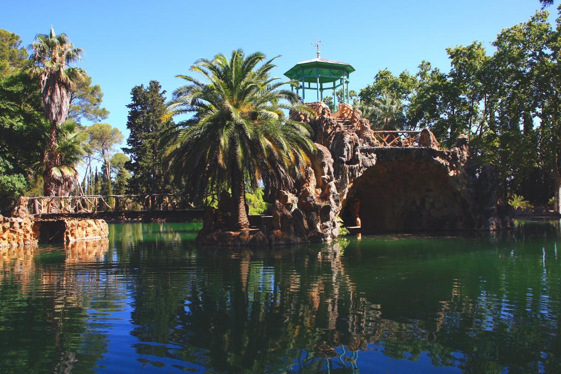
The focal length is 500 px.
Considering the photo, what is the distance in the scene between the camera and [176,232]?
35.7 metres

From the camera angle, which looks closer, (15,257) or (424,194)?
(15,257)

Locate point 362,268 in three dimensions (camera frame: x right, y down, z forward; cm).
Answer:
(254, 250, 1543)

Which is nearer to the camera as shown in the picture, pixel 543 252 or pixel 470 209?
pixel 543 252

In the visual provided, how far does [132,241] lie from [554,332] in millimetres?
23399

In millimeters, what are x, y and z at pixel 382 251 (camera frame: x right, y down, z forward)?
(4027, 2562, 19844)

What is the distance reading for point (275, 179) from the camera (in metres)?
23.8

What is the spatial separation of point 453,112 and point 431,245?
27906 mm

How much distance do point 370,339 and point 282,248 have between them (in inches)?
544

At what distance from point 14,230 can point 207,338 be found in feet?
68.8

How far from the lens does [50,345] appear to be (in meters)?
7.95

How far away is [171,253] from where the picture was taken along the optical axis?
2077 cm

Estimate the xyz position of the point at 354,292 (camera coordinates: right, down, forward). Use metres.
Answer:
(1.74, 2.47, 11.71)

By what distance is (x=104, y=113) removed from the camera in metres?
67.2

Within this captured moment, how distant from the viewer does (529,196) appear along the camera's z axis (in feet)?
171

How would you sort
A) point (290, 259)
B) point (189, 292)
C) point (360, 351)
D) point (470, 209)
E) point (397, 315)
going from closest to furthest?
point (360, 351) < point (397, 315) < point (189, 292) < point (290, 259) < point (470, 209)

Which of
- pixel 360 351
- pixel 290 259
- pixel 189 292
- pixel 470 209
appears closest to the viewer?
pixel 360 351

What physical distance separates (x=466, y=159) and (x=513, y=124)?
13644mm

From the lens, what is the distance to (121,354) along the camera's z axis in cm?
750

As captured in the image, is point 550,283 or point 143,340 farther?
point 550,283

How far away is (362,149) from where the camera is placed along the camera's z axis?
95.0ft

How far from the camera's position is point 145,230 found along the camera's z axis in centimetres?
3956

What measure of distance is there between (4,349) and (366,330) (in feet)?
19.0
